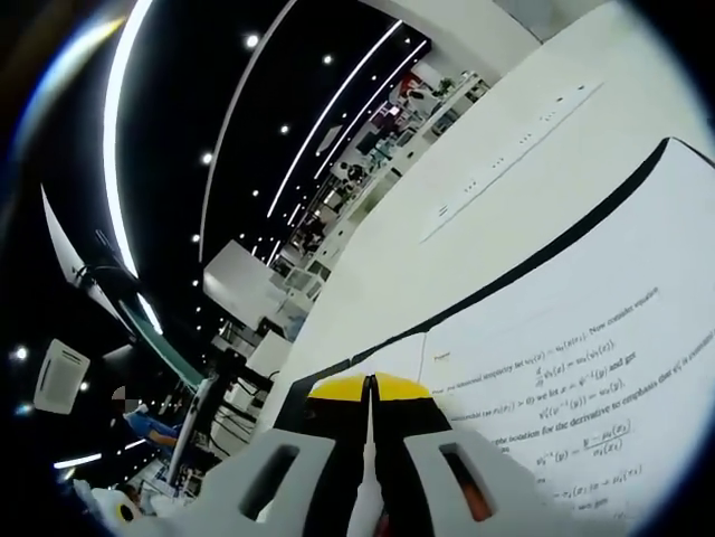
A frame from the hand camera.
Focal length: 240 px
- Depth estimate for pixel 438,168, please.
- 43.1 centimetres
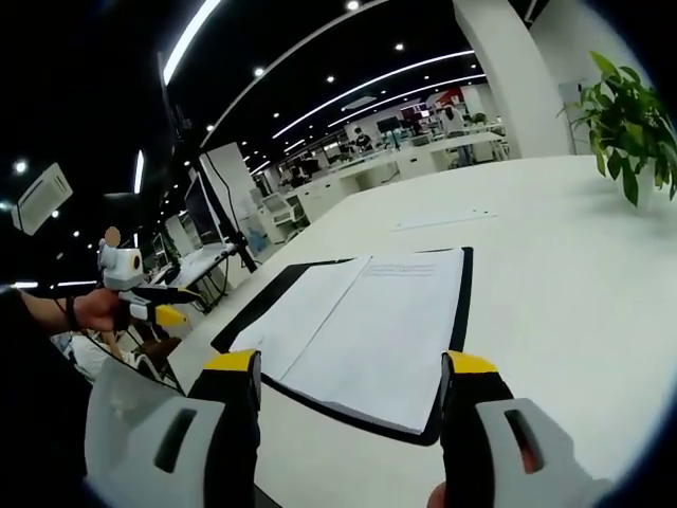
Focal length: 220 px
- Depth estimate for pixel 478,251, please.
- 33.6 centimetres
